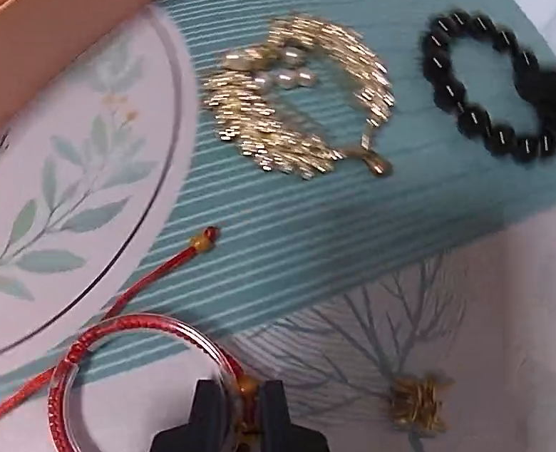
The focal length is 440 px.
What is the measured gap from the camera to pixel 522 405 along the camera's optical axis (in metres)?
0.144

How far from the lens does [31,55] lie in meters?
0.132

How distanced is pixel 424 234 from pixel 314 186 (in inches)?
1.78

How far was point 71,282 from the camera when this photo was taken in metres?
0.128

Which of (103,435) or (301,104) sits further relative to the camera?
(301,104)

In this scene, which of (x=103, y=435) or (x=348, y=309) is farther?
(x=348, y=309)

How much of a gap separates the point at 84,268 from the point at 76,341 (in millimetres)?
24

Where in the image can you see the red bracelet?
(139, 396)

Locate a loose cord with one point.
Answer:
[139,289]

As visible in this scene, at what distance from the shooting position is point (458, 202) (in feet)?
0.551

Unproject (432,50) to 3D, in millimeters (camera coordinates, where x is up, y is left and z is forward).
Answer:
(82, -71, 182)

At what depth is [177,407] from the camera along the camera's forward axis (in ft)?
0.399

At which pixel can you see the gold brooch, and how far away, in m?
(303, 97), 0.169 m

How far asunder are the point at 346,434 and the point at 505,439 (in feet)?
0.226

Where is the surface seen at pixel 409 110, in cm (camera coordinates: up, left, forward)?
(5.0, -5.7, 17.9)

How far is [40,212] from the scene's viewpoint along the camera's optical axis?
0.133 metres

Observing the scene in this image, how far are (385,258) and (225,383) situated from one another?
0.230ft

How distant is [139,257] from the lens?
0.135 metres

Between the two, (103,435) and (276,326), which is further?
(276,326)

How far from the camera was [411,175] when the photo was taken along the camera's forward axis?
0.547 ft
